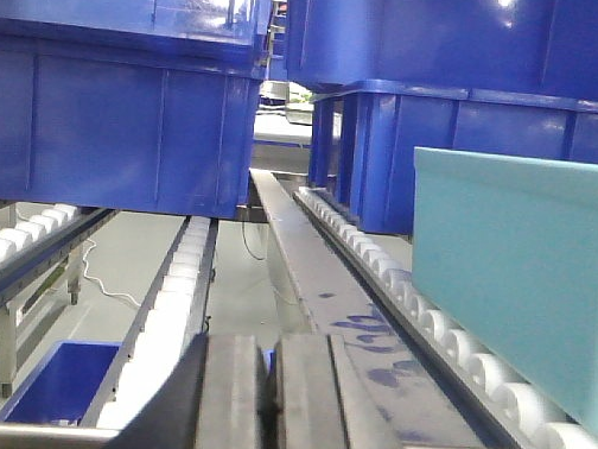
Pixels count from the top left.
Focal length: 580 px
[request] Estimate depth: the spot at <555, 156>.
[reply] 68.1 centimeters
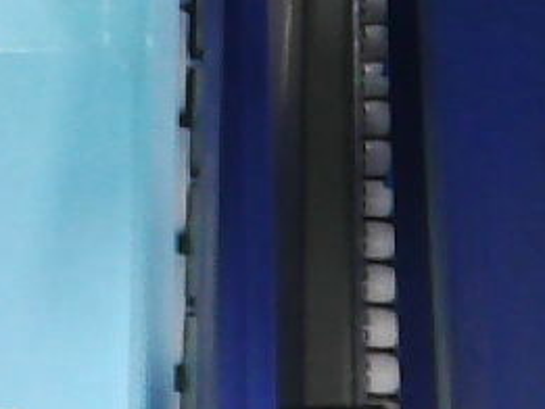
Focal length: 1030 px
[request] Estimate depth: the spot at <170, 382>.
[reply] 22.1 centimeters
